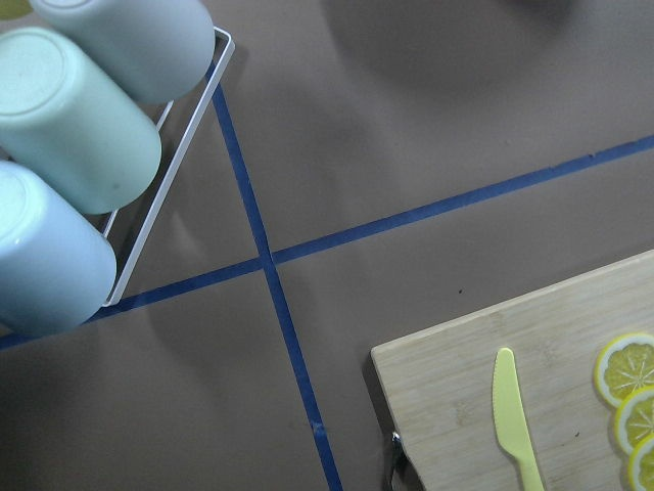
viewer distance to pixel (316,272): 36.7cm
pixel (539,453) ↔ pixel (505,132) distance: 24.1cm
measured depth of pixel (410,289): 36.6cm
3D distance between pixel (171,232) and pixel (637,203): 36.2cm
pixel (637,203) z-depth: 36.8cm
